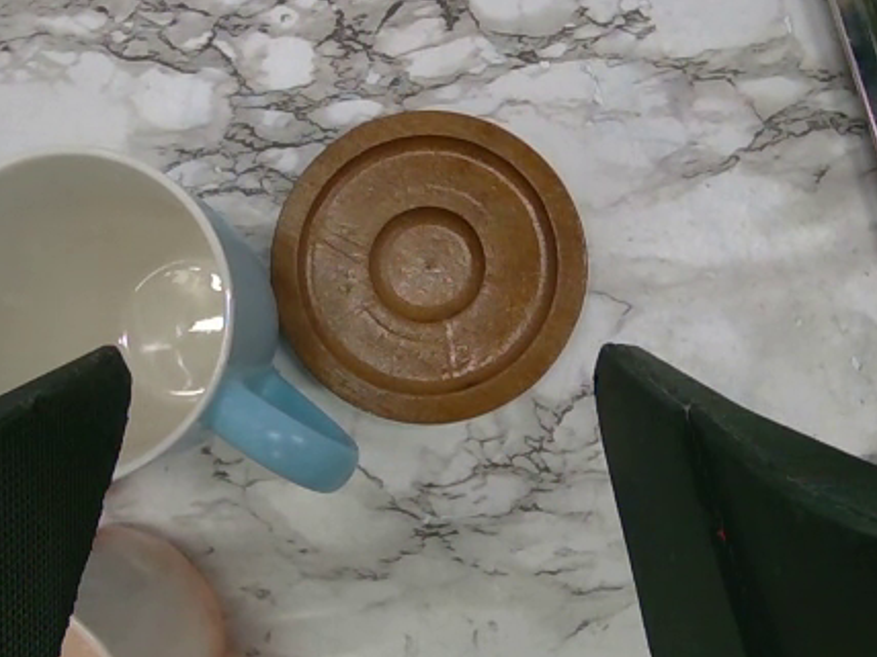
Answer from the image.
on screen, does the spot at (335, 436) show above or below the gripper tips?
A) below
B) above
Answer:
A
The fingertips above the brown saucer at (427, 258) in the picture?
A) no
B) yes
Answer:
A
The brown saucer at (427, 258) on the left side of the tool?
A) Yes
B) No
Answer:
B
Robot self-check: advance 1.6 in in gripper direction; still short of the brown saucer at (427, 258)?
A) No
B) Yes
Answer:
B
